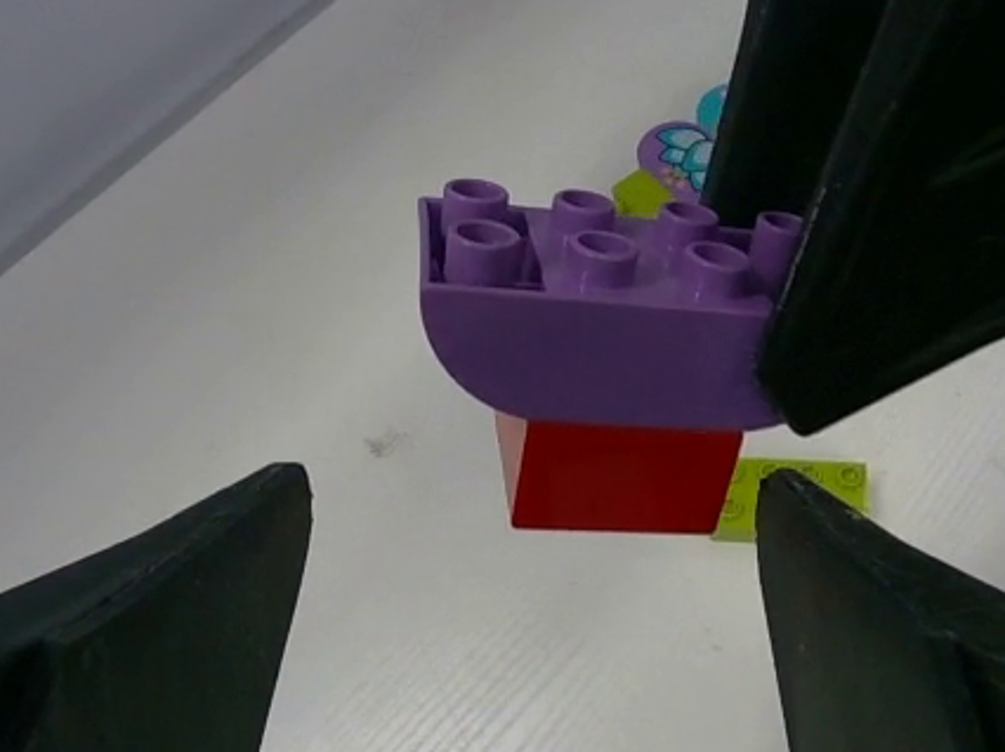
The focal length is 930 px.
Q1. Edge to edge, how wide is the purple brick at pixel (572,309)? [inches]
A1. 1.2in

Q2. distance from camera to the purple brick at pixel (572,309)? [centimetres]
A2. 11.5cm

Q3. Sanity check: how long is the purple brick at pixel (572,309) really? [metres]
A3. 0.044m

